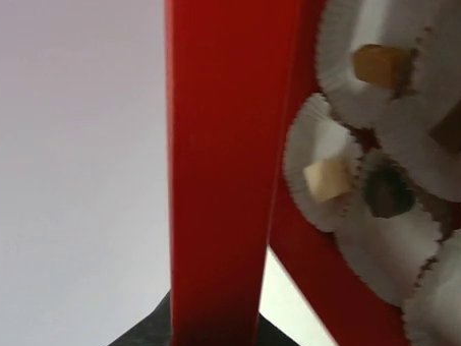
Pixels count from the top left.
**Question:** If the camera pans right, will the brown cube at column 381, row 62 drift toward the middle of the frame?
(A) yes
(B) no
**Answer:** A

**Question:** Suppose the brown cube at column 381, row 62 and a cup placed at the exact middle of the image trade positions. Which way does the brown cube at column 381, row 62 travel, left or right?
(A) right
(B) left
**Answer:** B

